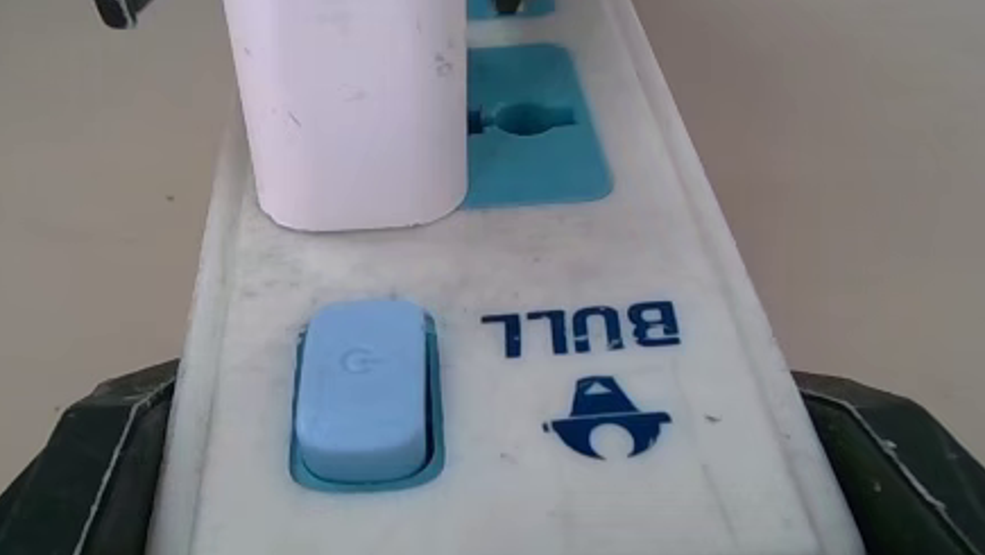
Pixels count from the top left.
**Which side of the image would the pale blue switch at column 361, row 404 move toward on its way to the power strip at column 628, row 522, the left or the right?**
Right.

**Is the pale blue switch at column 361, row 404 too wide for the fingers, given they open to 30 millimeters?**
No.

